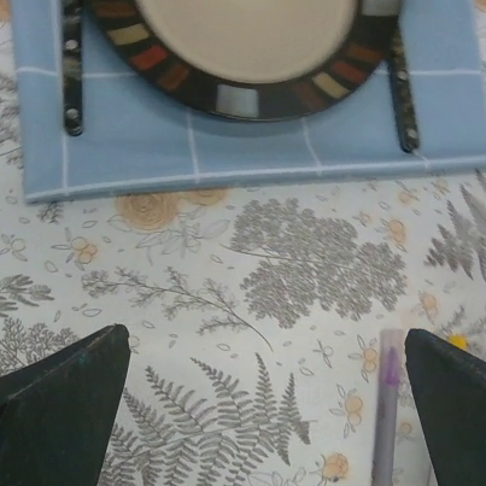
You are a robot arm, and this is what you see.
Is the plate @ [244, 54] on the gripper's right or left side?
Left, judging by the image.
How far left/right must the TCP travel to sit in line with the purple pen @ [391, 357]? Use mm.
Estimate: 85 mm to the right.
In the approach direction, what's the distance between the fingertips and the purple pen @ [391, 357]? Use mm.
It's 90 mm.
How far ahead, along the approach direction, is the plate @ [244, 54] from the gripper fingers? Use mm.
Approximately 246 mm.
